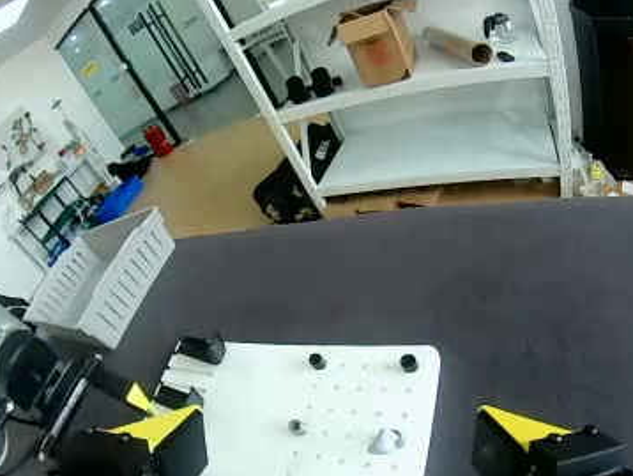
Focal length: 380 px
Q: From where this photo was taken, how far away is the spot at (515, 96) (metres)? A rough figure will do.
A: Looks like 1.54 m.
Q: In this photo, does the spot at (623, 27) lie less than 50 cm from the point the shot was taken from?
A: no
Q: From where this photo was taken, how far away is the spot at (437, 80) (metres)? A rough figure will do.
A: 1.16 m.
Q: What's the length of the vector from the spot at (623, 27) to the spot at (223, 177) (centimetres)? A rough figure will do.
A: That's roughly 271 cm.
